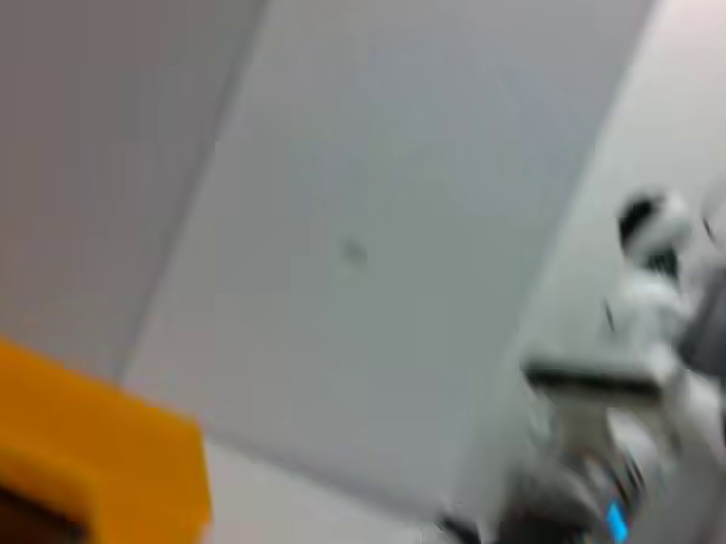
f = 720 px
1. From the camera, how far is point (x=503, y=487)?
2.65 m
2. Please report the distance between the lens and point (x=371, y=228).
0.81 m
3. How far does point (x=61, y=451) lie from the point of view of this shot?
0.52 m
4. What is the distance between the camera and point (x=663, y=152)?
2.59 m
